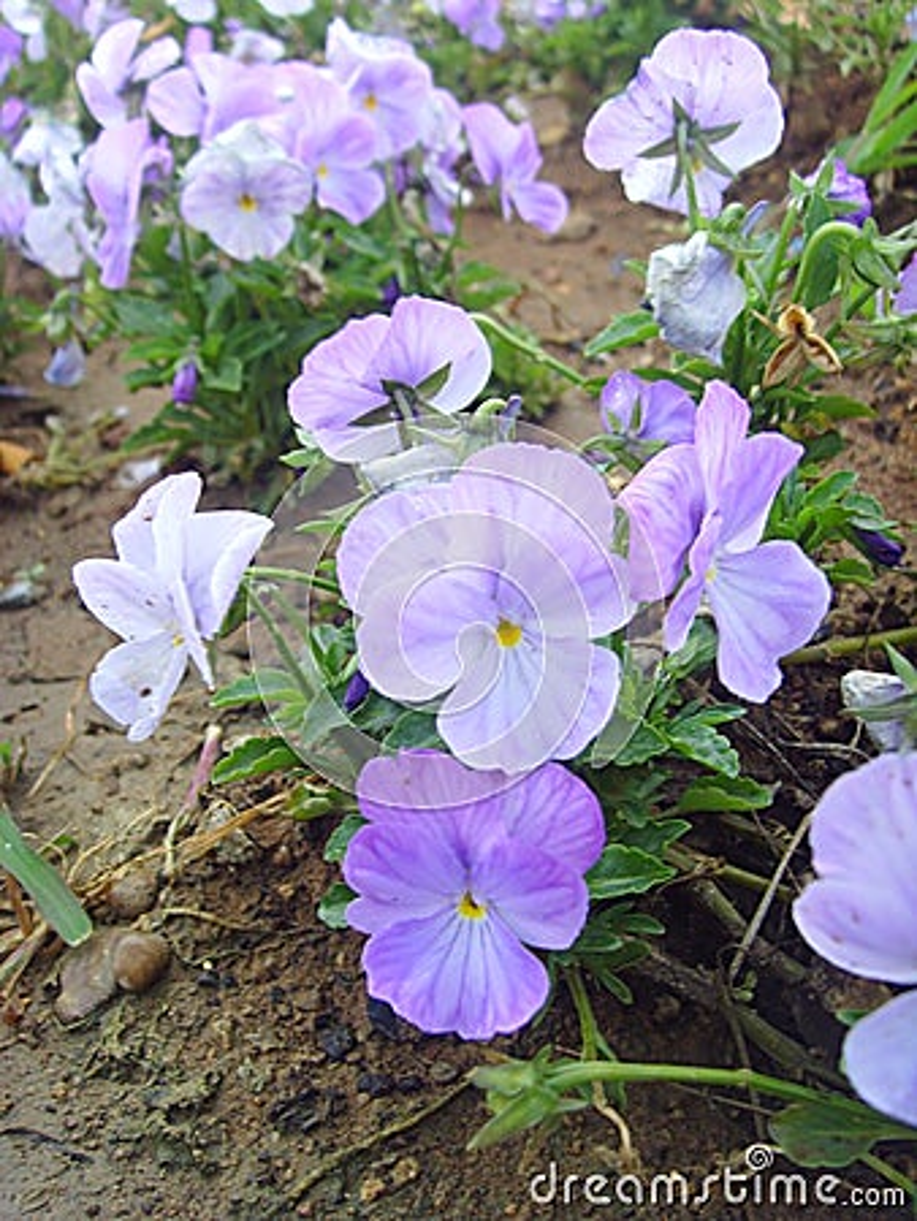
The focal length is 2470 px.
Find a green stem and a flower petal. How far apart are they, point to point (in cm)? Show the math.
Green stem: at (682, 1078), depth ≈ 40.2 cm
Flower petal: at (457, 975), depth ≈ 41.0 cm
Gap in the image plane ≈ 4.0 cm
Depth gap = 41.0 − 40.2 = 0.8 cm
Straight-line distance = √(gap in the image plane² + depth gap²) = √(4.0² + 0.8²) = 4.1 cm
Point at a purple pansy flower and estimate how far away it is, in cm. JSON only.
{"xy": [495, 603], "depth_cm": 40.3}
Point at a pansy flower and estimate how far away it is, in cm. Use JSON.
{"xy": [467, 888], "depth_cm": 41.2}
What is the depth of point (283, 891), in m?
0.517
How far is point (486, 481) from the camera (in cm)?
39.8
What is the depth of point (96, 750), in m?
0.588
